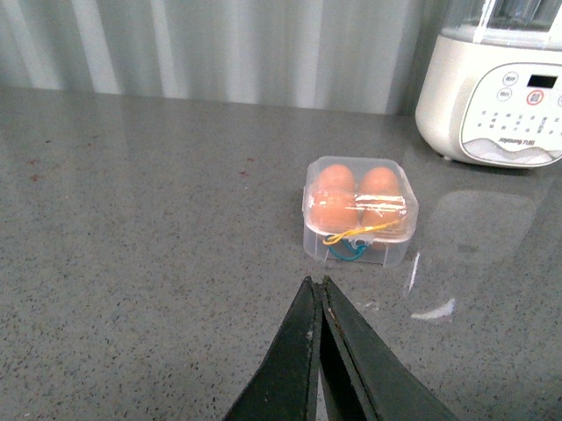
Q1. Teleop check — nudging the hand 40 centimeters forward, would it still be short of the box at 360,203? Reply YES or NO.
A1. NO

Q2. Need the left-right offset of the box at 360,203 wrt the fingertips. [cm] Positive means right.
A2. 6.2

